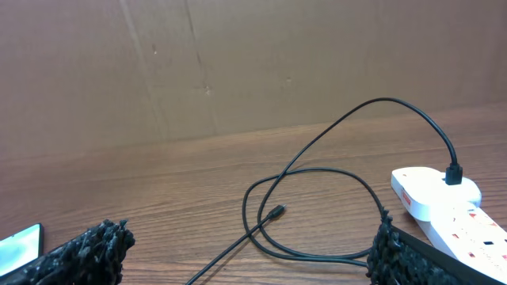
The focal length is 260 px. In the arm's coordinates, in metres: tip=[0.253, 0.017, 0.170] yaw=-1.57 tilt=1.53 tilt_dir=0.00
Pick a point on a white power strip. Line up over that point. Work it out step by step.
White power strip: at (465, 234)
Where the gripper would land: below the image
Gap right in the image ≈ 0.190 m
Gap up in the image ≈ 0.117 m
Image right, in the arm's axes = (cos(yaw), sin(yaw)) = (cos(-1.57), sin(-1.57)) = (0.001, -1.000)
Image up, in the arm's axes = (-sin(yaw), cos(yaw)) = (1.000, 0.001)
Move = gap right × image right + gap up × image up = 0.190 × (0.001, -1.000) + 0.117 × (1.000, 0.001) = (0.117, -0.190) m
New position = tip + move = (0.253, 0.017) + (0.117, -0.190) = (0.370, -0.173) m
Distance to move = √(0.117² + (-0.190)²) = 0.223 m
Lined up before the move (within 0.02 m)? 0.223 ≥ 0.02, so no
